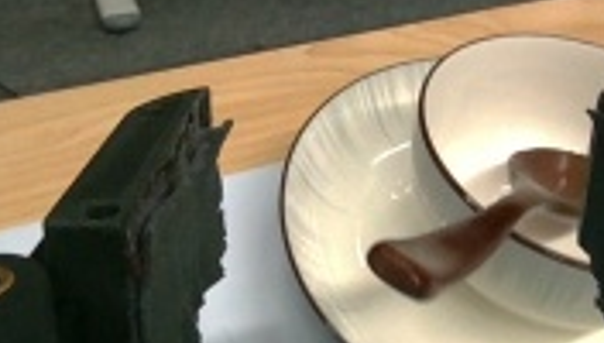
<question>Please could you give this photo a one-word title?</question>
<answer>Tableware</answer>
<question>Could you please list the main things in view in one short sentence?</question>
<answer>A brown spoon in a white bowl, a white plate, a wooden table and black gripper fingers are in view.</answer>
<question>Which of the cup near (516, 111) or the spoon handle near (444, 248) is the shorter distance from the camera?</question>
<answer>the spoon handle</answer>
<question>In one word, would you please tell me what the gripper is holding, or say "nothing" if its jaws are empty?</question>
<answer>Nothing</answer>
